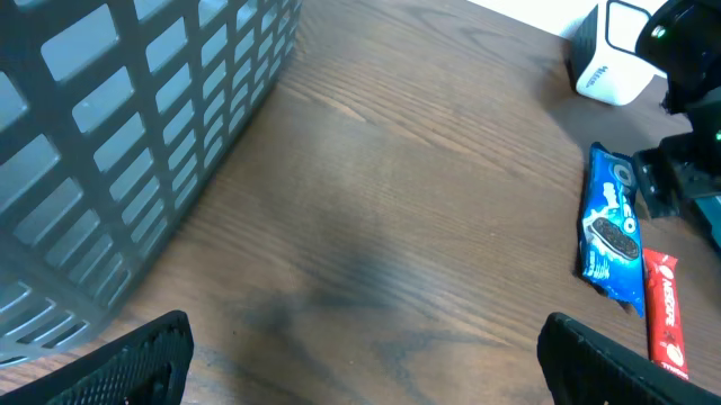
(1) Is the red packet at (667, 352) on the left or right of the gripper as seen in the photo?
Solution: Right
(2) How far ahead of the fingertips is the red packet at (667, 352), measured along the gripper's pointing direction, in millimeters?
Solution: About 149 millimeters
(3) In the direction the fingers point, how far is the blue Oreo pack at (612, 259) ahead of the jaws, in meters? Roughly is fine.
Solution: About 0.21 meters
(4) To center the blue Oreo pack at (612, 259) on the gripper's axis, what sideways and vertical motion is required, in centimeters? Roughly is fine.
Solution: Right 23 centimeters and down 12 centimeters
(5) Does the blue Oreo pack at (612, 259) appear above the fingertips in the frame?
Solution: Yes
